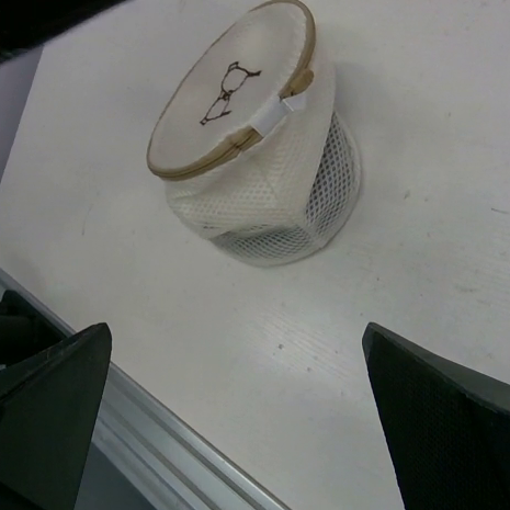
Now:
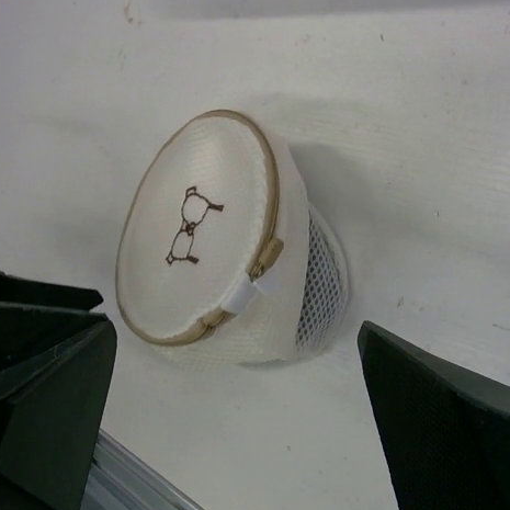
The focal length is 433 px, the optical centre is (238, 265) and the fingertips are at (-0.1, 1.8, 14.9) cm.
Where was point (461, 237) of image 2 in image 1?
[468, 133]
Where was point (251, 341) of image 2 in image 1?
[267, 191]
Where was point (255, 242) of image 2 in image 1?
[288, 74]
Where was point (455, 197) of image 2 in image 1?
[466, 100]
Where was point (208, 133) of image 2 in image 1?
[256, 20]
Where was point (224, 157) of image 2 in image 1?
[267, 34]
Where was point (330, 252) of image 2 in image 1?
[347, 145]
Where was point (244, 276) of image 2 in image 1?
[275, 98]
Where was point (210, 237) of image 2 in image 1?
[244, 95]
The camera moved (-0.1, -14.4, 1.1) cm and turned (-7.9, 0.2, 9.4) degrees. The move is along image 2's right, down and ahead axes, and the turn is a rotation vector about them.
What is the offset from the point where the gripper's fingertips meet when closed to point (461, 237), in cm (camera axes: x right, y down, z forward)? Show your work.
In image 1: (468, 133)
Lens distortion: small
Without the rotation = (468, 133) rotated by (7.9, -0.2, -9.4) degrees = (449, 26)
Parallax in y = 26 - 237 = -211 px
Pixels from centre = 26 - 265 = -239 px
Depth = (focal length * move down - pixels from centre * move ahead) / parallax = (433 * (-14.4) - (-239) * 1.1) / (-211) = (-6235.2 - (-262.9)) / (-211) = -5972.3 / (-211) = 28.3 cm
Right of the camera = (x - centre x) * depth / focal length = (461 - 238) * 28.3 / 433 = 14.6 cm
Down from the camera = (y - centre y) * depth / focal length = (237 - 265) * 28.3 / 433 = -1.8 cm
Offset = (right, down, depth) - fingertips = (14.6, -1.8, 28.3) - (-0.1, 1.8, 14.9) = (14.7, -3.6, 13.4) cm
Between the fingers? no
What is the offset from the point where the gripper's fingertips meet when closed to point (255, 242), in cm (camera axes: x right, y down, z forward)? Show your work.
In image 1: (288, 74)
Lens distortion: small
Without the rotation = (288, 74) rotated by (7.9, -0.2, -9.4) degrees = (251, -8)
Parallax in y = -8 - 242 = -250 px
Pixels from centre = -8 - 265 = -273 px
Depth = (focal length * move down - pixels from centre * move ahead) / parallax = (433 * (-14.4) - (-273) * 1.1) / (-250) = (-6235.2 - (-300.3)) / (-250) = -5934.9 / (-250) = 23.7 cm
Right of the camera = (x - centre x) * depth / focal length = (255 - 238) * 23.7 / 433 = 0.9 cm
Down from the camera = (y - centre y) * depth / focal length = (242 - 265) * 23.7 / 433 = -1.3 cm
Offset = (right, down, depth) - fingertips = (0.9, -1.3, 23.7) - (-0.1, 1.8, 14.9) = (1.0, -3.1, 8.8) cm
Between the fingers? no
